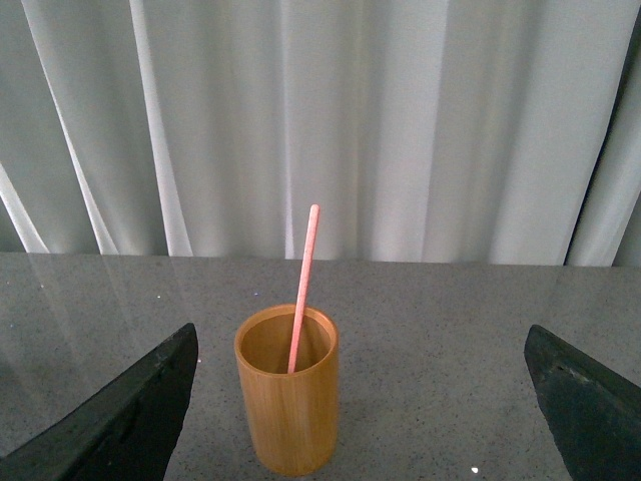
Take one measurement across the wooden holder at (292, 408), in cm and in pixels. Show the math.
True size: about 7.5 cm
Edges: (242, 390), (337, 390)
Size in pixels = 337 - 242 = 95 px
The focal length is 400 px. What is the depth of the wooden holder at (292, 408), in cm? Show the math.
Distance = focal length * true size / size in pixels = 400 * 7.5 / 95 = 31.6 cm
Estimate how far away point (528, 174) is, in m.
0.568
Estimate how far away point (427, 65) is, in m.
0.496
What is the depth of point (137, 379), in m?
0.076
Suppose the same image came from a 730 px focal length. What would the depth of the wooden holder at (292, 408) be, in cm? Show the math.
Distance = focal length * true size / size in pixels = 730 * 7.5 / 95 = 57.6 cm
